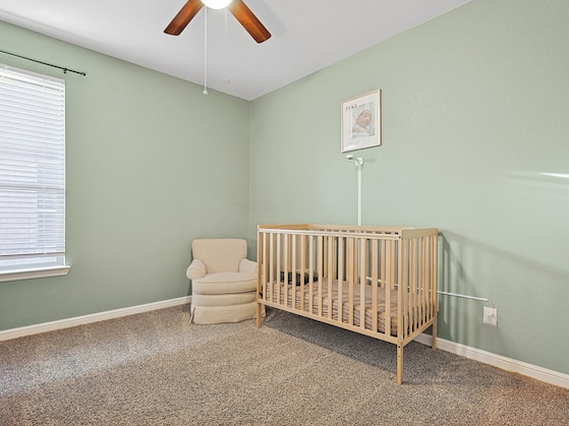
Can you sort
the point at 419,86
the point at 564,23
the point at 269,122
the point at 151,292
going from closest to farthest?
the point at 564,23, the point at 419,86, the point at 151,292, the point at 269,122

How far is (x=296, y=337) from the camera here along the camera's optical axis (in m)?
2.46

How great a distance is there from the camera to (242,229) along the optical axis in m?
3.80

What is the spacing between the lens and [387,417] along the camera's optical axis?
59.6 inches

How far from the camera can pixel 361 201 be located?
2.72 m

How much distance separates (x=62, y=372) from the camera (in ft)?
5.99

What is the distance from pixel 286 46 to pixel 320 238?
5.38ft

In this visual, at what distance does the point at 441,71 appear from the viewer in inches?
89.6

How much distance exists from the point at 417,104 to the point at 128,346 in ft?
9.12

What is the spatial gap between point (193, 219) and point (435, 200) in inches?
91.0

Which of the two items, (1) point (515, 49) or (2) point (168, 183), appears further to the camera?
(2) point (168, 183)

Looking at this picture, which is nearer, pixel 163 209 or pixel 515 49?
pixel 515 49

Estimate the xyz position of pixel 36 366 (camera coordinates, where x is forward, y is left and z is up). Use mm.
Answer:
(1884, 1555, -961)

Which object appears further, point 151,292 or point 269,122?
point 269,122

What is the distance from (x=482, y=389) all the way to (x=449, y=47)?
2167 mm

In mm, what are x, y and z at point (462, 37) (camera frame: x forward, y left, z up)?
(2174, -1192, 1184)

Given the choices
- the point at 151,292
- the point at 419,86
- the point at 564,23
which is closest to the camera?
the point at 564,23

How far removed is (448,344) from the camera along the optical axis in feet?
7.32

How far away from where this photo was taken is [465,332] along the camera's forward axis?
2.17 metres

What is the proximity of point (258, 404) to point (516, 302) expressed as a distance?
5.41 ft

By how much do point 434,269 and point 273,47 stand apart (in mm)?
2160

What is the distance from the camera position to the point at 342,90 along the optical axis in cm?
286

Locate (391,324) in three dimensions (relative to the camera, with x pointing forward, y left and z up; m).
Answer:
(1.88, -0.63, -0.66)
